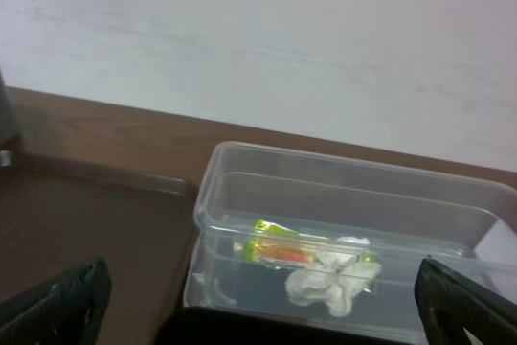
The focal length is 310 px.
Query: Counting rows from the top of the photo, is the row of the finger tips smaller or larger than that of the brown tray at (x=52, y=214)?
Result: larger
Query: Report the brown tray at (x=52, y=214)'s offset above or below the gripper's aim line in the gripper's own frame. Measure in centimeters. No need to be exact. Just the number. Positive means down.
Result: 11
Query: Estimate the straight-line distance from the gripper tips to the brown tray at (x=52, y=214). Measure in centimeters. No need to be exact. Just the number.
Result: 32
